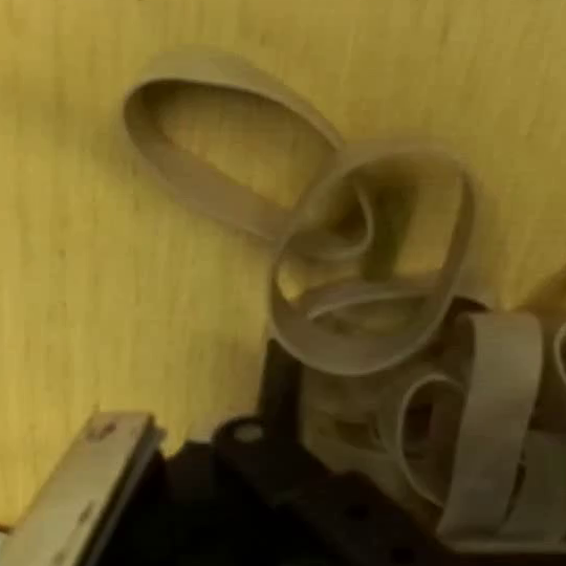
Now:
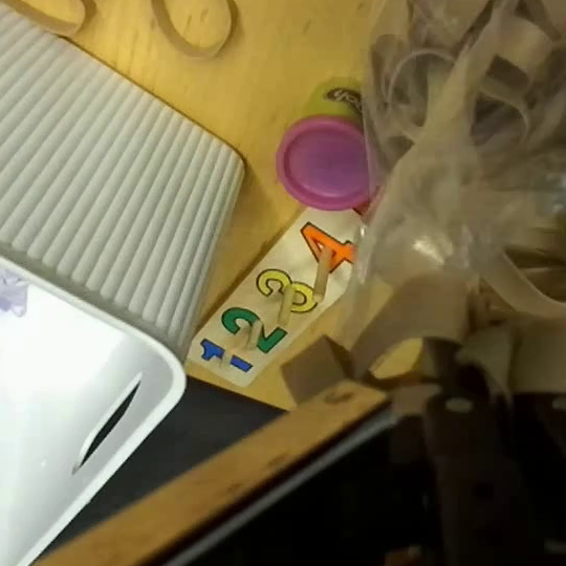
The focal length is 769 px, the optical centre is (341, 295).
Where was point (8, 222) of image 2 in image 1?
out of view
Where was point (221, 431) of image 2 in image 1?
out of view
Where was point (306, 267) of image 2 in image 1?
out of view
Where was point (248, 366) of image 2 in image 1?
out of view
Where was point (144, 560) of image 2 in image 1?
on the gripper
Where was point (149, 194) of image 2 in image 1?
out of view
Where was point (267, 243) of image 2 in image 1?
out of view
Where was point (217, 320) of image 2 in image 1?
out of view
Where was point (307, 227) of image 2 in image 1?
out of view
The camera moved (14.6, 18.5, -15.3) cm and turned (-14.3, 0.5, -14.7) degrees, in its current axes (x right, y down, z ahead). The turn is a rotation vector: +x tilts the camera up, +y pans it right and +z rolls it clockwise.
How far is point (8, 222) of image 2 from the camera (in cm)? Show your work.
Match in image 1: out of view, so can't triangulate
Depth ≈ 30.2 cm
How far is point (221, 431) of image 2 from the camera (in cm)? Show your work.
Match in image 1: out of view, so can't triangulate
Depth ≈ 58.3 cm
